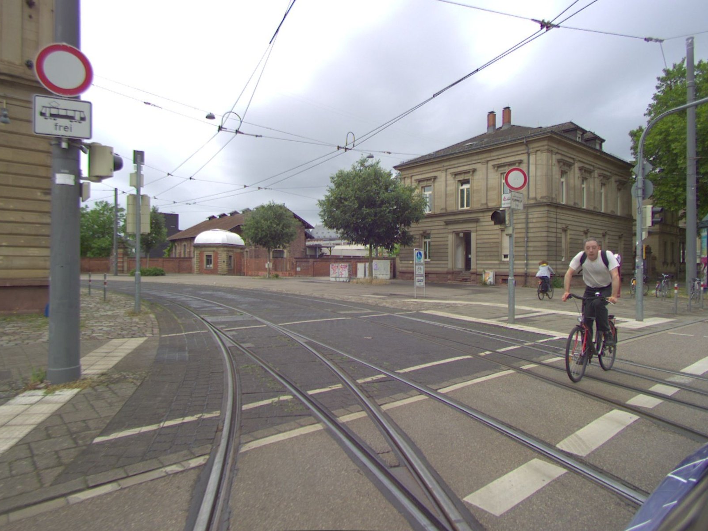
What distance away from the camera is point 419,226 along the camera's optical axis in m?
37.0

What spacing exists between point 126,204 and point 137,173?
98 cm

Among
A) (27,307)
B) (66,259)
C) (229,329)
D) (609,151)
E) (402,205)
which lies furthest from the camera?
(66,259)

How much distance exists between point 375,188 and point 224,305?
1870 centimetres

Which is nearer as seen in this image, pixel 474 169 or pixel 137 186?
pixel 137 186

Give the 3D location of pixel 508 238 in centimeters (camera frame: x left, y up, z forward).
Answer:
(-1082, 181, 3153)

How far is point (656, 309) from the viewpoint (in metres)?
17.0

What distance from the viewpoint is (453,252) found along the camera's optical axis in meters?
34.5

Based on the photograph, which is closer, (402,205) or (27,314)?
(27,314)

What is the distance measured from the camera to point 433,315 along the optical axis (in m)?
13.5

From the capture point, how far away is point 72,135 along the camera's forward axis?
495cm

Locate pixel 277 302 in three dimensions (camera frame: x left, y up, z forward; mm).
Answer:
(3171, -1483, 18030)

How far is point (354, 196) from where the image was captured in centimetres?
3068

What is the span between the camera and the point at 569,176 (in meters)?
31.3

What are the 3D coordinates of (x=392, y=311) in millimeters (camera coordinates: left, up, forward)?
(-1265, -1472, 14809)

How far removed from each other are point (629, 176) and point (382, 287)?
2462cm

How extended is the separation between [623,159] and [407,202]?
19042mm

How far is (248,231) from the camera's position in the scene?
40328mm

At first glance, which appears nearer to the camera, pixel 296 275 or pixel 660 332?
pixel 660 332

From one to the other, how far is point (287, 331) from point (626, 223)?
37264 millimetres

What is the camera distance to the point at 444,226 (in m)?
35.1

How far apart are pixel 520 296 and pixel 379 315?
37.0ft

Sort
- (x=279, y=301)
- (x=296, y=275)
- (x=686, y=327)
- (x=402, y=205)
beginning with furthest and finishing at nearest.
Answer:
(x=296, y=275)
(x=402, y=205)
(x=279, y=301)
(x=686, y=327)
